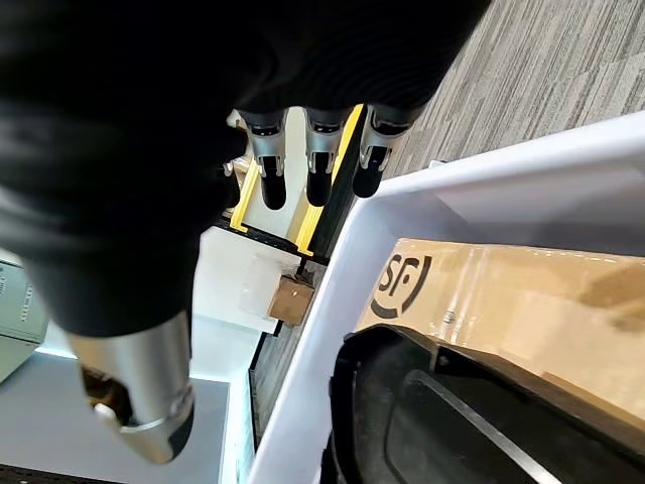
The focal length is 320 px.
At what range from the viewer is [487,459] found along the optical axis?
14.2 cm

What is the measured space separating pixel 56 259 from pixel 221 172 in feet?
0.102

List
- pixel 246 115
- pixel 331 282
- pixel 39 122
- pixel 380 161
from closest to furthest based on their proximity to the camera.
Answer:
pixel 39 122 → pixel 246 115 → pixel 380 161 → pixel 331 282

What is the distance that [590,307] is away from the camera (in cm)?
16.7

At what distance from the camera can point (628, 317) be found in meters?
0.150

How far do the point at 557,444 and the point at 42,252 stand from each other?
158 millimetres

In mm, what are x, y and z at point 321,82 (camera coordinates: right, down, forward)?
(3, -39, 71)

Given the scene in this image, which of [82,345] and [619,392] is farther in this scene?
[619,392]

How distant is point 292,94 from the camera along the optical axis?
0.242 feet

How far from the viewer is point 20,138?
1.69 inches

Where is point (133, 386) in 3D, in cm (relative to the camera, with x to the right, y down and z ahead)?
(-3.7, 2.7, 6.8)

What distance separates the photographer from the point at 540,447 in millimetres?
116

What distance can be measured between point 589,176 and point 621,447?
6.79 inches

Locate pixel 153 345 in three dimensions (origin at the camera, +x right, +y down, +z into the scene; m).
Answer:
(-0.031, 0.018, 0.066)

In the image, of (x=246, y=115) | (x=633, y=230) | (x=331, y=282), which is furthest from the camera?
(x=331, y=282)

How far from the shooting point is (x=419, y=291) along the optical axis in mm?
293

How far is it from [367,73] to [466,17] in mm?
21

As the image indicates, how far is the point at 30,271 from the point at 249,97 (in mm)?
49

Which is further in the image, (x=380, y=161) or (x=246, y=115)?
(x=380, y=161)

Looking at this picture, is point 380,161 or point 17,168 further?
point 380,161

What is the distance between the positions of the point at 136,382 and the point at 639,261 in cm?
21.8

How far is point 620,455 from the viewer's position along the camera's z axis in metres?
0.097

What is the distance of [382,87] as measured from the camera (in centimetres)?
7.5
